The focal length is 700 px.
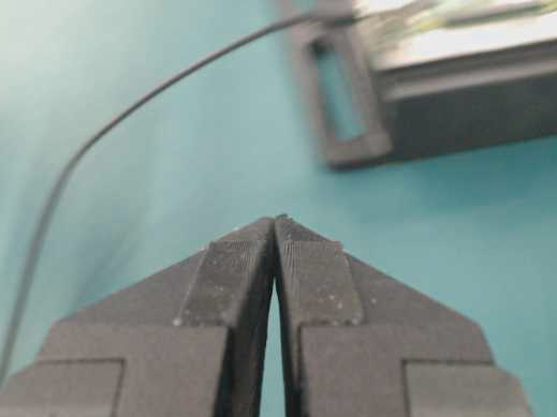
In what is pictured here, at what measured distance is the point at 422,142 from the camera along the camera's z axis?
33.8 centimetres

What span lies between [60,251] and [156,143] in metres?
0.084

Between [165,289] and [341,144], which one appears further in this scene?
[341,144]

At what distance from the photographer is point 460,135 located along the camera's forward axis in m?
0.335

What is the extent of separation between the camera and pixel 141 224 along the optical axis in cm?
36.7

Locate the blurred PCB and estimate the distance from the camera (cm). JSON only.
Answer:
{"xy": [454, 3], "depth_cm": 31.7}

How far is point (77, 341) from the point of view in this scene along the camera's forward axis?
0.081 metres

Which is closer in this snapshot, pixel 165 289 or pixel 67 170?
pixel 165 289

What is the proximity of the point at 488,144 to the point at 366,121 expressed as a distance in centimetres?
6.3

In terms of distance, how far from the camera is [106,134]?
16.35 inches

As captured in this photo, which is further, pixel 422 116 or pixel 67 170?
pixel 67 170

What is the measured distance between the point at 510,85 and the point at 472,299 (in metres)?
0.094

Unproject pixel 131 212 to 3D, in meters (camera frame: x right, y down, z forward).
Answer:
(-0.079, 0.002, 0.374)

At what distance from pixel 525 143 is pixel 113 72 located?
0.258m

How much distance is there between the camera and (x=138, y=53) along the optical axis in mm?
459

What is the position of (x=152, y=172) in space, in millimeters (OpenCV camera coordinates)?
(-70, -20, 390)

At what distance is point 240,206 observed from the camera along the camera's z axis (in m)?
0.361

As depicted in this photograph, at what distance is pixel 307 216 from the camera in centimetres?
35.1
